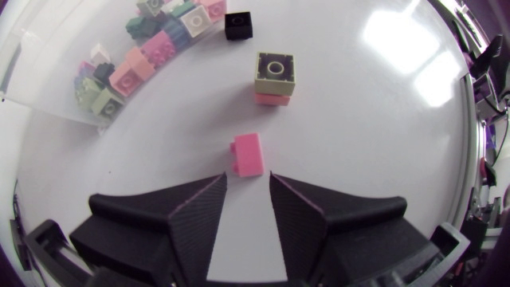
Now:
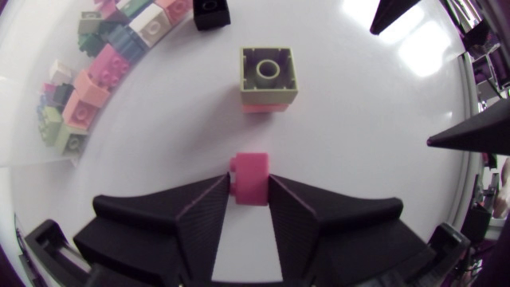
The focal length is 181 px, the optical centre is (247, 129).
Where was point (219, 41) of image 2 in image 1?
[242, 50]
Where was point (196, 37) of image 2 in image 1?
[224, 45]
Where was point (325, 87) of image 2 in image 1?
[323, 92]
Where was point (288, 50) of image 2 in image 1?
[291, 56]
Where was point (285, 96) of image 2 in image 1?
[286, 87]
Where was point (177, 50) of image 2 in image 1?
[208, 52]
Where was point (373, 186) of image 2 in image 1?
[362, 180]
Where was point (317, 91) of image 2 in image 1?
[316, 94]
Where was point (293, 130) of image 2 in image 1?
[293, 122]
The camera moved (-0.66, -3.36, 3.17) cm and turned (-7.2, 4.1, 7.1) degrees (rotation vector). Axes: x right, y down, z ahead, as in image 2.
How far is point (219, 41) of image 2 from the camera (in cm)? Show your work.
In image 1: (242, 50)
Lens distortion: too large to triangulate
Depth ≈ 15.0 cm
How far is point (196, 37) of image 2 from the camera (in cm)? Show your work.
In image 1: (224, 45)
Lens distortion: too large to triangulate
Depth ≈ 15.1 cm
